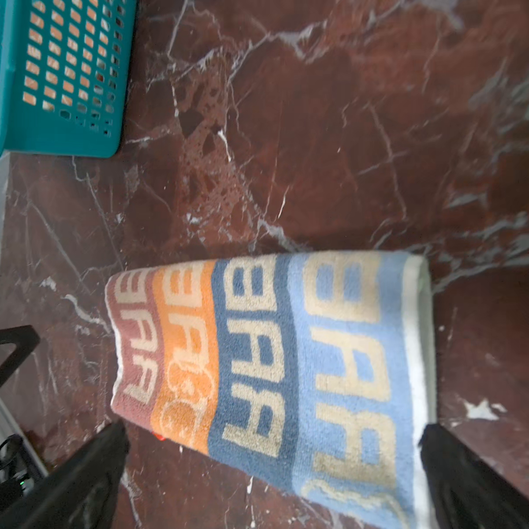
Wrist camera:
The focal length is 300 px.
If the teal basket @ (26, 63) gets towed away from the middle of the image, which side goes first, left or right?
A) left
B) right
=> A
If the robot kept only the left half of the image, would the part of the teal basket @ (26, 63) still be visible?
A) no
B) yes
=> B
